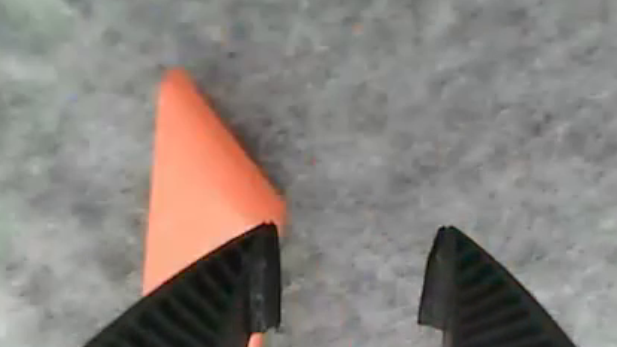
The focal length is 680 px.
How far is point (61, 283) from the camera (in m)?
0.147
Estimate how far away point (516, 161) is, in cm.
12.9
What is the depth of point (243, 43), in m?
0.121
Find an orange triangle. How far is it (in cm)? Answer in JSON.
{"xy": [198, 186], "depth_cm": 12.9}
